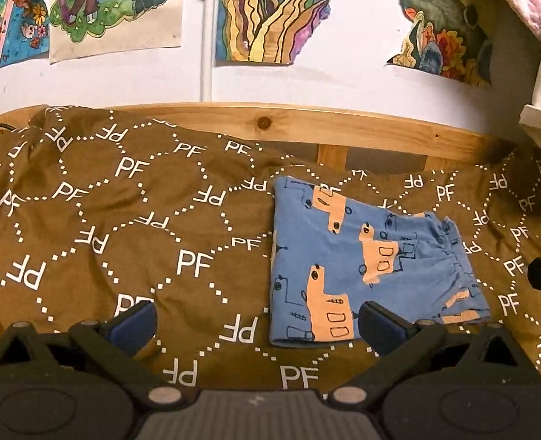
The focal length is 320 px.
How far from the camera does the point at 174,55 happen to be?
17.67 inches

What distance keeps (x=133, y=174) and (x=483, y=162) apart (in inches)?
22.33

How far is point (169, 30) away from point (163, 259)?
0.38 m

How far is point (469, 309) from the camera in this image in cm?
26.0

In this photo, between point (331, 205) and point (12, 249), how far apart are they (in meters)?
0.33

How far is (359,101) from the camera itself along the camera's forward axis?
19.72 inches

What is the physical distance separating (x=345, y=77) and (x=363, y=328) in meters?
0.46

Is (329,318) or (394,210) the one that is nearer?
(329,318)

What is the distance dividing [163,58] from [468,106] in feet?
1.86

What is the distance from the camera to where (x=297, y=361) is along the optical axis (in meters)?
0.25

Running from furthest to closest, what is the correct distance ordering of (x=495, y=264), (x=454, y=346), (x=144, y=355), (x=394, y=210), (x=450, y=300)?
1. (x=394, y=210)
2. (x=495, y=264)
3. (x=450, y=300)
4. (x=144, y=355)
5. (x=454, y=346)

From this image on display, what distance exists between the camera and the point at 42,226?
0.757 feet

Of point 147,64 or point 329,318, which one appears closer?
point 329,318

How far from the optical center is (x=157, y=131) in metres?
0.37

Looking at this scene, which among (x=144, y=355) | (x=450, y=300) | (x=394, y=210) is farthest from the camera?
(x=394, y=210)

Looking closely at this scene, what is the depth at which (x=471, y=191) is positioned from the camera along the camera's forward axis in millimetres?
416

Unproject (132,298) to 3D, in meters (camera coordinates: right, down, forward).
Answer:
(-0.120, 0.068, 0.248)

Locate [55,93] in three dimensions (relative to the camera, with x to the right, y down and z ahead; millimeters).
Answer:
(-396, -239, 450)

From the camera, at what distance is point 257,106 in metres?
0.44

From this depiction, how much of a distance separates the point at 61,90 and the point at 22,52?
0.441 feet

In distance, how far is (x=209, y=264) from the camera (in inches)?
11.36

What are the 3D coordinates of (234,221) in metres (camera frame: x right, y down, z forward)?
(-0.041, 0.001, 0.354)
